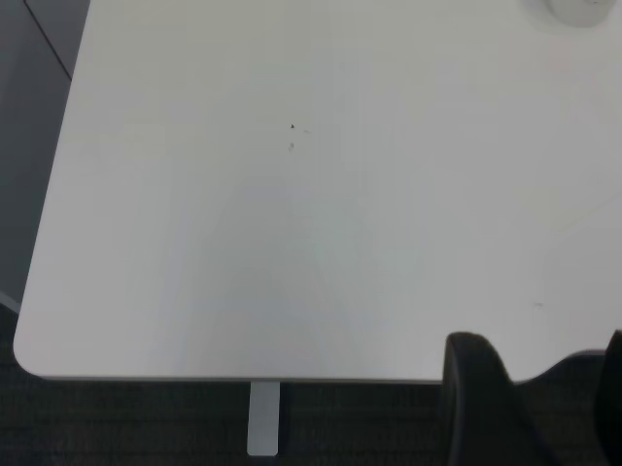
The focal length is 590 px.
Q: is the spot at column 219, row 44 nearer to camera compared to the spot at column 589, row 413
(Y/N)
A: Y.
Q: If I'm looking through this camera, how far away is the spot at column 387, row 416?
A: 132.4 cm.
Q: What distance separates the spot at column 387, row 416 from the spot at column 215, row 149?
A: 94.6 cm.
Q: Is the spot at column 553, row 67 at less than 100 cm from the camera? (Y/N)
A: Y.
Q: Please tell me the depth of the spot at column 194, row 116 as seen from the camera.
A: 56.0 cm.
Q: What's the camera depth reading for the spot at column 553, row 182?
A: 52.6 cm.
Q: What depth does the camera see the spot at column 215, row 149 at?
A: 54.6 cm.
